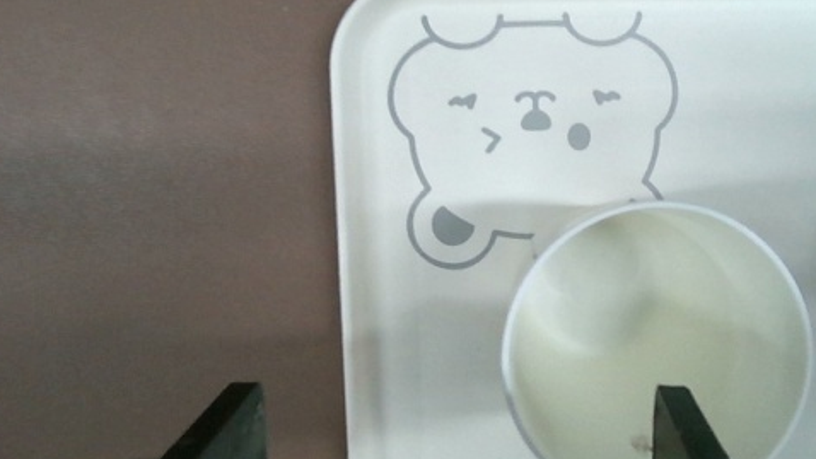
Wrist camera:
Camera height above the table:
0.238 meters
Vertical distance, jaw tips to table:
0.077 meters
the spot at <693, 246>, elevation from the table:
0.017 meters
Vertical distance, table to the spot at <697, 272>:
0.017 meters
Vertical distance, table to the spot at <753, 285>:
0.045 meters
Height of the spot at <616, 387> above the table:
0.019 meters
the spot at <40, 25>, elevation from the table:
0.000 meters
